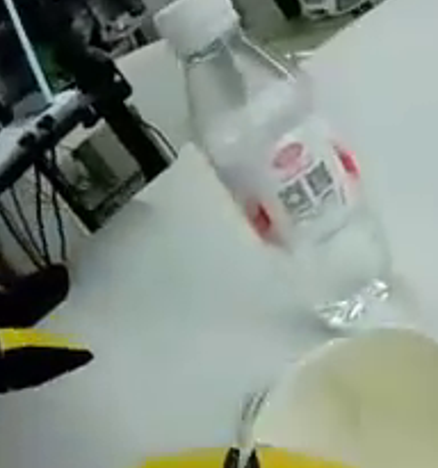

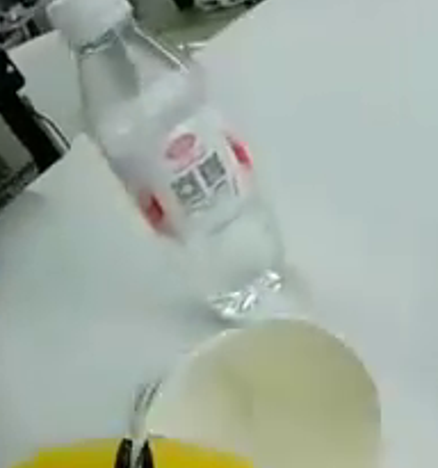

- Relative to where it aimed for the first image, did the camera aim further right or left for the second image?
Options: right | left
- right
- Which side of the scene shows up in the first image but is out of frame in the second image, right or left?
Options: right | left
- left
